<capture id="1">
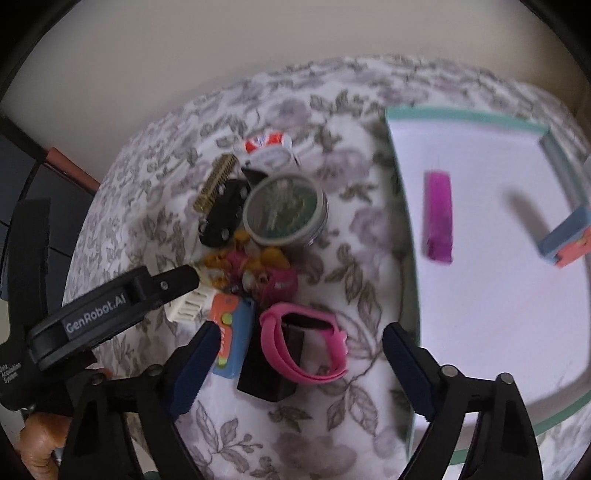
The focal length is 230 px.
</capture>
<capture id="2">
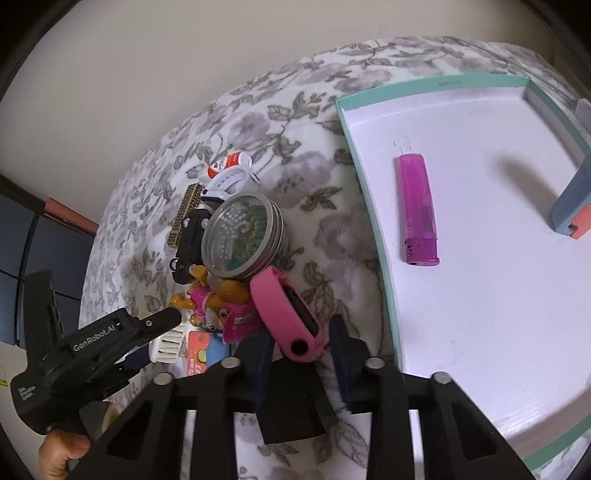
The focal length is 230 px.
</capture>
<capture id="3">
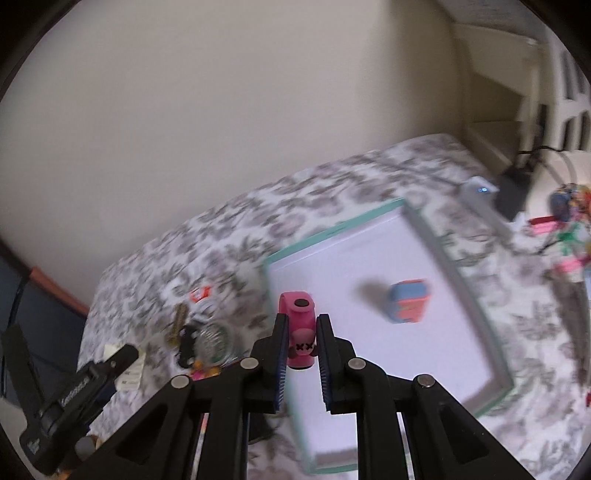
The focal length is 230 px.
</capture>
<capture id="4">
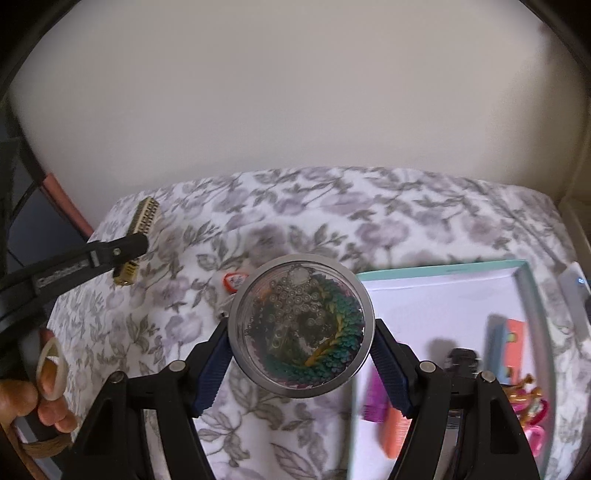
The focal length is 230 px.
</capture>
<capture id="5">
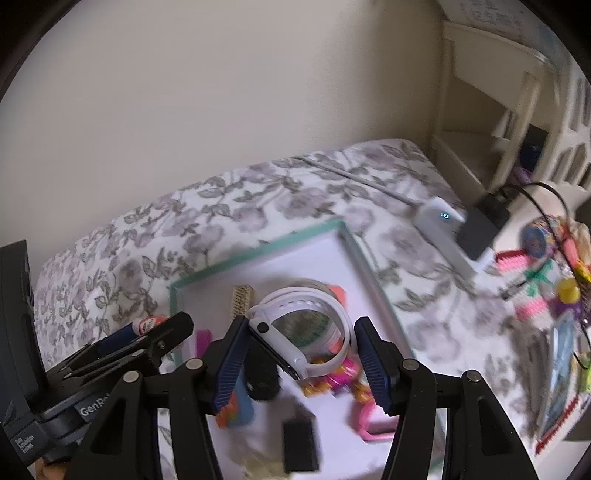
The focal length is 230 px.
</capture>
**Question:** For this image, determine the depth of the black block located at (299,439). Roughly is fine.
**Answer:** Maybe 143 mm.

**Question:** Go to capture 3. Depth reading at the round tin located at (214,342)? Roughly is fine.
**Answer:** Depth: 286 mm.

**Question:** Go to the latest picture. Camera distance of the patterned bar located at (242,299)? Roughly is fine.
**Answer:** Around 241 mm.

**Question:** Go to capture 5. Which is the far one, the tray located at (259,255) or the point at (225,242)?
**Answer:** The point at (225,242) sits farther back.

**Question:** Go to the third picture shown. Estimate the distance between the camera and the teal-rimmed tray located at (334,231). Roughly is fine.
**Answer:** About 318 mm from the camera.

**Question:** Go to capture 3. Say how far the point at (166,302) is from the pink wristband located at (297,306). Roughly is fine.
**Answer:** It comes to 412 mm.

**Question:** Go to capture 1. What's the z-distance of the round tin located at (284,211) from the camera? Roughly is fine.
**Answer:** That's 176 mm.

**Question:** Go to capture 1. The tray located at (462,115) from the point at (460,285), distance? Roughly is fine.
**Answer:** Just about 172 mm.

